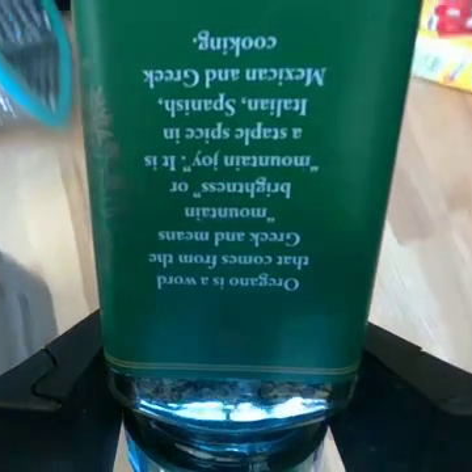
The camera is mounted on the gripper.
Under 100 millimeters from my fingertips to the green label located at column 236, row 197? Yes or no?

Yes.

